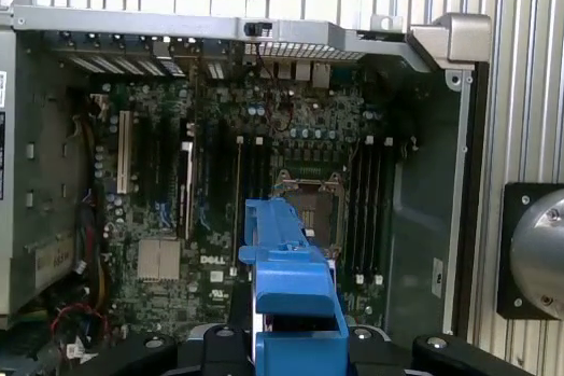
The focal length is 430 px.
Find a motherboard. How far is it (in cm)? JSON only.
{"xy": [193, 144], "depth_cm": 38.9}
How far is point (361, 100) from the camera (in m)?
0.458
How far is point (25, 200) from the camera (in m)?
0.330
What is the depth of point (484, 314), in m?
0.506
